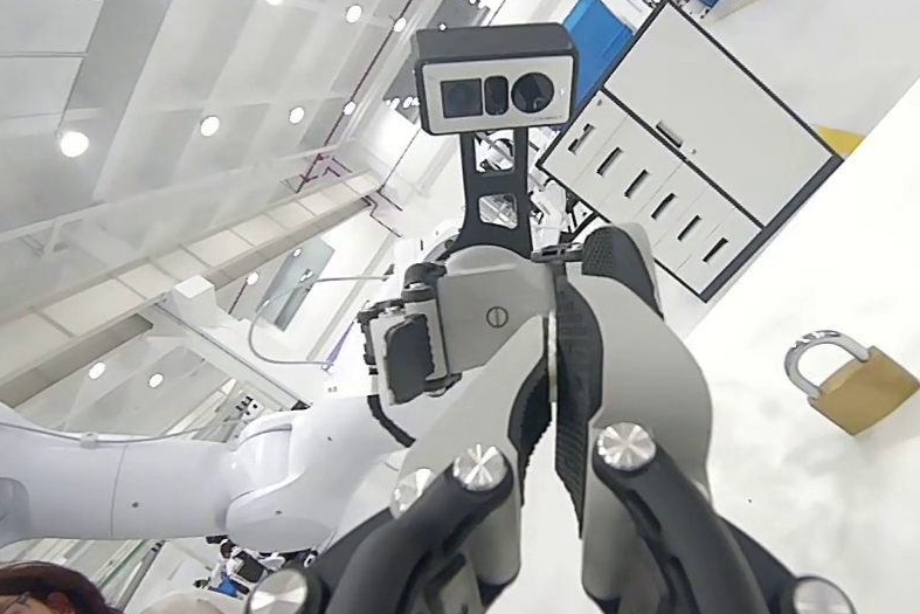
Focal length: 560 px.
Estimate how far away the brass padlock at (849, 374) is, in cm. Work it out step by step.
True size ≈ 4.2 cm
Edge pixels: (820, 413), (869, 349)
Size in the image = √((869 − 820)² + (413 − 349)²) = 81 px
Distance from the camera = focal length × true size / size in the image = 560 × 4.2 / 81 = 29.0 cm
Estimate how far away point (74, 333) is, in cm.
393.1
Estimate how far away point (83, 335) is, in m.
3.96
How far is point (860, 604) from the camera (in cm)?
23.3
